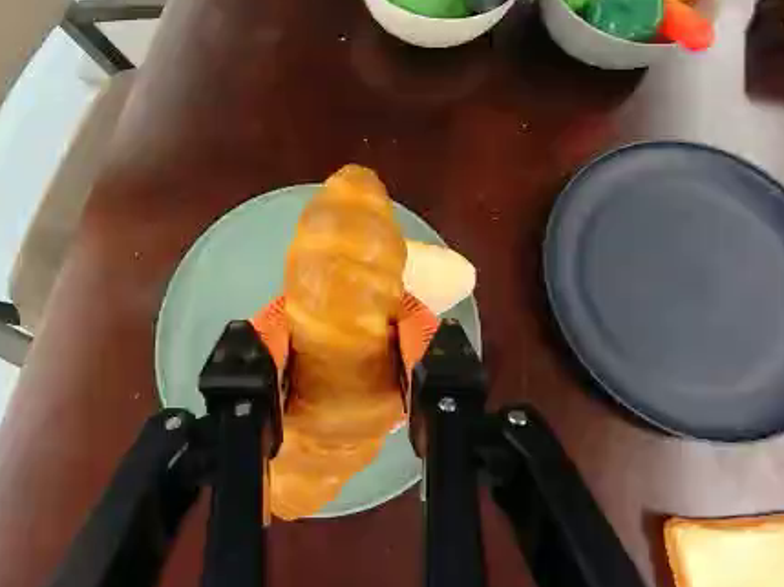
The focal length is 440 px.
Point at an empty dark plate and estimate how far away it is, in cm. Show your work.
Location: (693, 291)
Edge pixels: (695, 143), (695, 437)
Size in the image = 437 - 143 = 294 px
True size ≈ 25.6 cm
Distance from the camera = focal length · true size / size in the image = 440 · 25.6 / 294 = 38.3 cm
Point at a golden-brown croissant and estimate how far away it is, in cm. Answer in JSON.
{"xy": [342, 280], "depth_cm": 15.9}
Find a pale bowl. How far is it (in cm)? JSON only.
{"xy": [424, 22], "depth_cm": 38.9}
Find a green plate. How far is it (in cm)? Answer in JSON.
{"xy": [205, 315], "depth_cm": 36.3}
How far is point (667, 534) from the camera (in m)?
0.31
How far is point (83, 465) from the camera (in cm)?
33.4
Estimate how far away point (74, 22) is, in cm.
69.6
